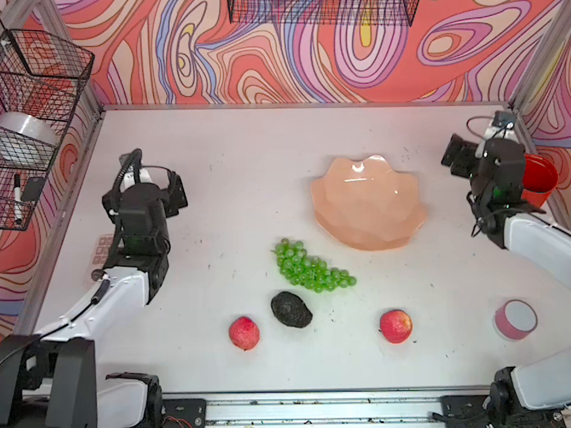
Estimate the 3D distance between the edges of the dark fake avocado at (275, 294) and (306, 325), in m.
0.08
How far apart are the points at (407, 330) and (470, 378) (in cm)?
14.3
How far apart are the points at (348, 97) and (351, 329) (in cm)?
65.2
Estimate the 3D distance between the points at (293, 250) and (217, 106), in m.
0.54
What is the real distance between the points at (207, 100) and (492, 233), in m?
0.84
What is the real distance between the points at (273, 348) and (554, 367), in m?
0.47
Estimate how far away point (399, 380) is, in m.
0.81
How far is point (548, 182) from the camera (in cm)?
90.9
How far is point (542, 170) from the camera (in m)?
0.95
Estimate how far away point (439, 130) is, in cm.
120.2
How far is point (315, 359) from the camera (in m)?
0.83
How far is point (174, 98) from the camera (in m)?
1.25
